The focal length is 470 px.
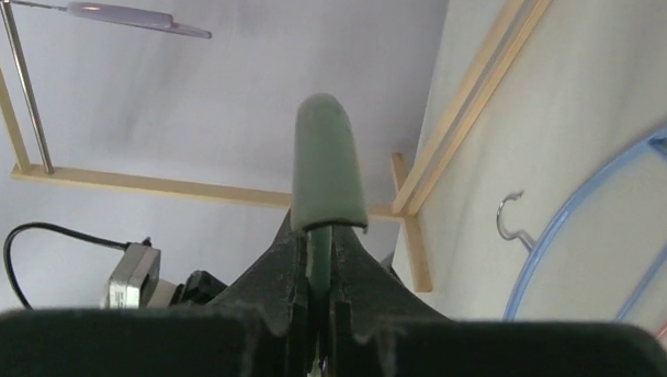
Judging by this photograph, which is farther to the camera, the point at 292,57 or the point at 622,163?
the point at 292,57

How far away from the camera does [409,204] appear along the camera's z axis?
0.760 m

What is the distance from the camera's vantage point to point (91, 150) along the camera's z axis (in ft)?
2.583

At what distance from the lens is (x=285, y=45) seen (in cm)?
78.5

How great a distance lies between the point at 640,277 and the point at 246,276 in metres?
0.372

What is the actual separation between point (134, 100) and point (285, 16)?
0.287m

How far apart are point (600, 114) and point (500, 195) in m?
0.162

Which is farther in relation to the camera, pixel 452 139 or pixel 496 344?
pixel 452 139

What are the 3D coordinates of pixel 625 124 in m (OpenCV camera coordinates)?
(0.239, -0.053, 0.386)

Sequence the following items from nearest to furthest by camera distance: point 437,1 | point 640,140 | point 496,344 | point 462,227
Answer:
point 496,344
point 640,140
point 462,227
point 437,1

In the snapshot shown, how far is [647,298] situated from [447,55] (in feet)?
1.556

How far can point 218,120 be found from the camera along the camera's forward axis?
80.8 cm

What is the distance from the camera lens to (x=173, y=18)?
0.738 m

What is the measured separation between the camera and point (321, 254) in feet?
0.334

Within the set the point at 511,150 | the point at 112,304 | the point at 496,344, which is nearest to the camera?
the point at 496,344

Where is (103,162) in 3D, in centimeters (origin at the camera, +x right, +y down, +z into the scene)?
(-39.3, -4.4, 79.8)

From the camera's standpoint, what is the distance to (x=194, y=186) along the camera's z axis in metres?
0.700

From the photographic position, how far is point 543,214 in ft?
1.566

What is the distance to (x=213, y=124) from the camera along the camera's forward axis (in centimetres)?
80.9

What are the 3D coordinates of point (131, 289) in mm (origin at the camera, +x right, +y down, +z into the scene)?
(-146, 73, 341)

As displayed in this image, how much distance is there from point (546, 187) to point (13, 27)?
57.5 centimetres

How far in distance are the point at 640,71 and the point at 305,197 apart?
0.382 meters

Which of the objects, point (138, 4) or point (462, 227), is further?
point (138, 4)
